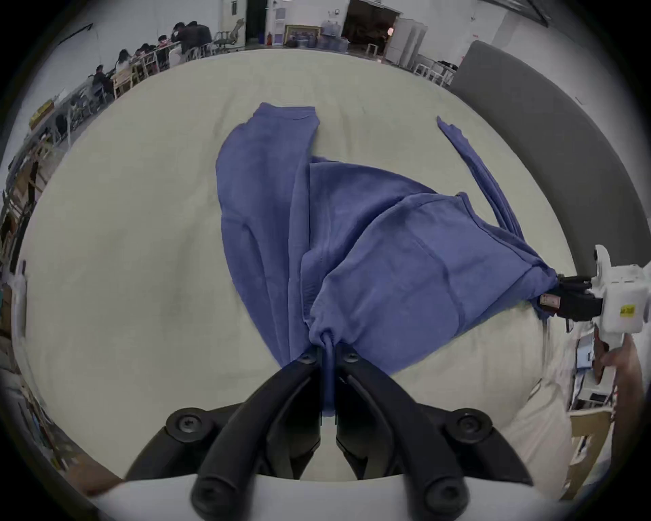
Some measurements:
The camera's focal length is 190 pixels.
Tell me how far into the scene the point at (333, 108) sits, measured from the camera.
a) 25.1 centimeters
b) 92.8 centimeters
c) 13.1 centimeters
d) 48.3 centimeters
a) 25.1 centimeters
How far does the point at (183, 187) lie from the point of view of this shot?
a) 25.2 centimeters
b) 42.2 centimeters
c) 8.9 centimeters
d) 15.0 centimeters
d) 15.0 centimeters
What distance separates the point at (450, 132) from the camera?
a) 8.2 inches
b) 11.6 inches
b) 11.6 inches
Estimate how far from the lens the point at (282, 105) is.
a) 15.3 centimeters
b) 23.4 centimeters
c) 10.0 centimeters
b) 23.4 centimeters
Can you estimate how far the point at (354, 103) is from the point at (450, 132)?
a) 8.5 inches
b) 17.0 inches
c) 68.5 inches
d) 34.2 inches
a) 8.5 inches
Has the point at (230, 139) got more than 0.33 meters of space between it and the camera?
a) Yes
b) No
b) No
